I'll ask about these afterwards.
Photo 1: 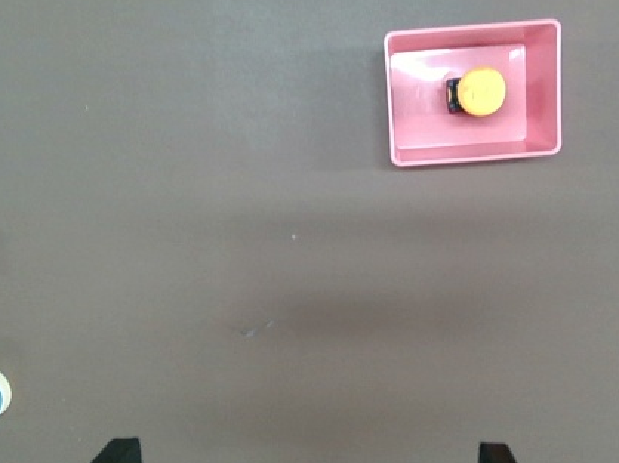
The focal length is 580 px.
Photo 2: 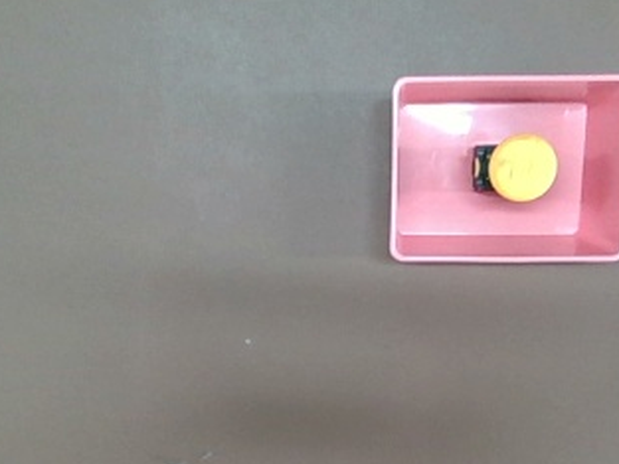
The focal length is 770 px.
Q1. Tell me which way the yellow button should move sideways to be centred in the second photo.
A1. Left

